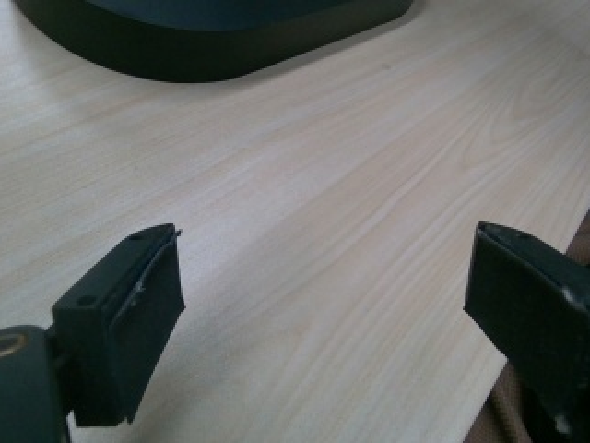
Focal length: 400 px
Does the camera see point [229, 205] from a shorter distance than point [437, 226]?
A. No
B. Yes
B

quick check: point [439, 181] or point [161, 290] closer to cam?
A. point [439, 181]
B. point [161, 290]
B

Kindly provide the distance between point [439, 181] and point [554, 189].
A. 8.8 centimetres
B. 4.2 centimetres
A

is point [554, 189] further away than 40 centimetres from cam
A. No
B. Yes
A

Which one is closer up, point [338, 95] or point [410, 301]?
A. point [338, 95]
B. point [410, 301]
B

need distance point [338, 95] to point [437, 226]
A. 63.7 centimetres
B. 33.3 centimetres
C. 9.1 centimetres
D. 17.4 centimetres
C

